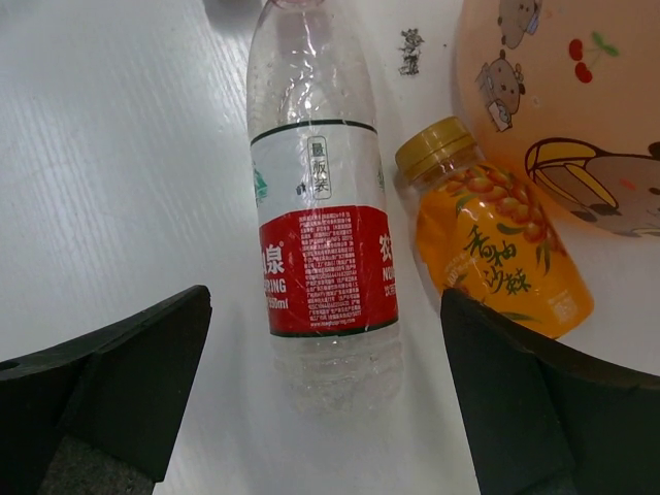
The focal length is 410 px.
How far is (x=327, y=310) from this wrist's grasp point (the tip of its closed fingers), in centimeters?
2.1

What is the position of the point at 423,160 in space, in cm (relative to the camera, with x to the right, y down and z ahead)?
(4.2, -4.2, 20.2)

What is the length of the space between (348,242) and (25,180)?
0.180m

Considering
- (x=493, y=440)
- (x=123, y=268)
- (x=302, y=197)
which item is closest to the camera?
(x=493, y=440)

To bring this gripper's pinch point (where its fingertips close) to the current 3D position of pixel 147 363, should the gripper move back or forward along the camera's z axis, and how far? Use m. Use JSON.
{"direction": "back", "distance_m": 0.047}

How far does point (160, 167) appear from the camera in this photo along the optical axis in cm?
22.2

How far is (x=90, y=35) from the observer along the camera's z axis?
0.220 meters

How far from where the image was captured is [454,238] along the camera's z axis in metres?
0.194

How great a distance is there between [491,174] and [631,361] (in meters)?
0.164

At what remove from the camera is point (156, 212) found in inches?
8.70

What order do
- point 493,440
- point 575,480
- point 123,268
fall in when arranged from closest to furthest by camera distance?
point 575,480 < point 493,440 < point 123,268

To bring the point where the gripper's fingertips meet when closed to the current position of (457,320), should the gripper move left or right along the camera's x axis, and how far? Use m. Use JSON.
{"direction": "right", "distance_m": 0.043}

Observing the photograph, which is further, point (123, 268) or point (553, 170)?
point (123, 268)

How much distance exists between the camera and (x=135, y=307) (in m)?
0.218

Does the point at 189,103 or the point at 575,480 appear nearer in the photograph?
the point at 575,480

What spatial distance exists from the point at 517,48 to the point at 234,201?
0.506ft

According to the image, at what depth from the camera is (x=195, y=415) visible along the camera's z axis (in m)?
0.219

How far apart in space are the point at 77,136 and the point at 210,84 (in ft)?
0.253

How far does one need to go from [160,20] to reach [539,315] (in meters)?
0.251

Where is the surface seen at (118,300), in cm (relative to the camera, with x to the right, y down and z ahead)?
(-11.9, 3.0, 21.7)

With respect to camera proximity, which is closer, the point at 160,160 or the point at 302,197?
the point at 302,197

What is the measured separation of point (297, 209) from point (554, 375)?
120mm

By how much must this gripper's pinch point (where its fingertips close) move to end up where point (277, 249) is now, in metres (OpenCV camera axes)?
(-0.021, -0.017, 0.026)

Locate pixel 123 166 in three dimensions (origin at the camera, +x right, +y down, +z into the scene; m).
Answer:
(-0.118, -0.043, 0.220)

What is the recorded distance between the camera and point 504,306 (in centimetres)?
18.5

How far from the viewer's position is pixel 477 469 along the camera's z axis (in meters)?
0.109

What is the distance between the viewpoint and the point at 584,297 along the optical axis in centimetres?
18.5
